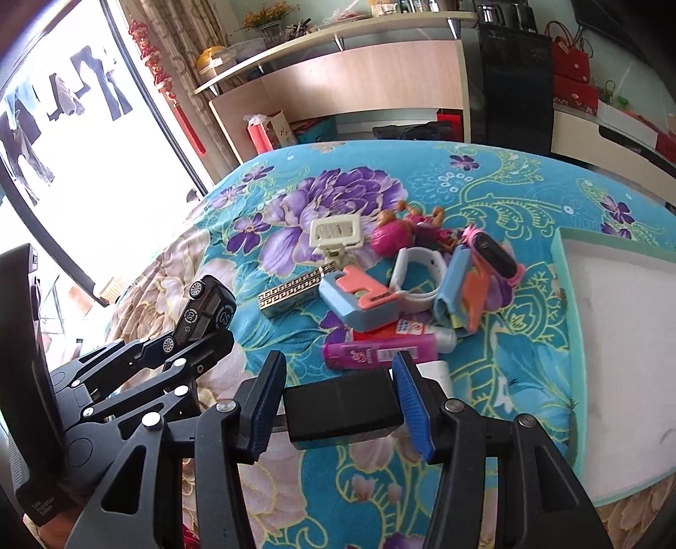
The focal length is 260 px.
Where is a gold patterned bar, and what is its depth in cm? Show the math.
Position in the image: (292, 294)
Edge pixels: (294, 279), (305, 302)
Apparent size = √((305 - 294)² + (302 - 279)²) = 25 px
Actual size ≈ 2.4 cm
Depth = focal length · actual size / apparent size = 260 · 2.4 / 25 = 25.0 cm
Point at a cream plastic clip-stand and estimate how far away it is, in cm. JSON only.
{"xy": [336, 235], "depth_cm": 24.7}
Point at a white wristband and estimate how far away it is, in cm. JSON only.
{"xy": [418, 275], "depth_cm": 22.4}
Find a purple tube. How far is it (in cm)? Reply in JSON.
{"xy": [378, 353], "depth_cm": 16.6}
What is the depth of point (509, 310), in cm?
17.7
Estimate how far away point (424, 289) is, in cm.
21.4
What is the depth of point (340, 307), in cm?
17.9
